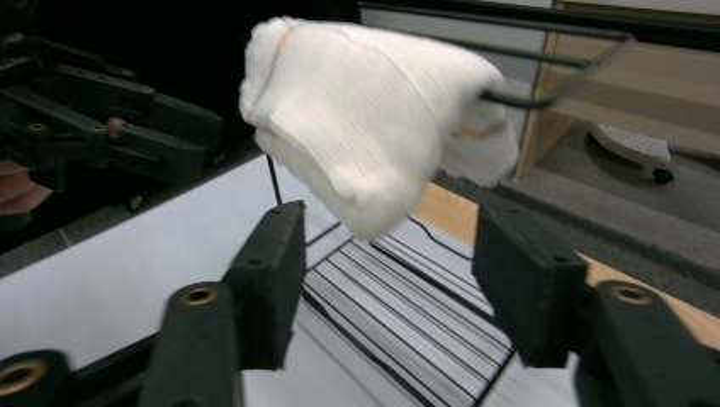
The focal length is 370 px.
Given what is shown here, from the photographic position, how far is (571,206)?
1.39 meters

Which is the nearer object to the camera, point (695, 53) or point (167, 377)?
point (167, 377)

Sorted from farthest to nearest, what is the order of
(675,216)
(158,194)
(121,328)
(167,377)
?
(158,194) → (675,216) → (121,328) → (167,377)

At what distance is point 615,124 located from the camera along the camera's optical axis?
3.929ft

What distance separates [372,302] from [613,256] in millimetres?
1153

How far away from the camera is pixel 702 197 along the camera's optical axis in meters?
1.38

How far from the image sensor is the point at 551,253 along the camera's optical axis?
0.07 meters

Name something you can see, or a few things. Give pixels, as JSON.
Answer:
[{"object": "towel", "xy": [365, 119]}]

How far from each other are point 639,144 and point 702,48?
914mm

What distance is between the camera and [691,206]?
1345 millimetres

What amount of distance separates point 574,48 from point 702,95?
36.2cm

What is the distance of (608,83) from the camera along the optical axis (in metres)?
1.16

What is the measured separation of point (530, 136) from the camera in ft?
4.64

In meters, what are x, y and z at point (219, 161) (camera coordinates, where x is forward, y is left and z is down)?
(1.776, 0.671, -0.199)

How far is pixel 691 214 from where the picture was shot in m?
1.31

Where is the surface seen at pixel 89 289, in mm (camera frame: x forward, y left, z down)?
(416, 307, 98)

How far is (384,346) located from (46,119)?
299 mm
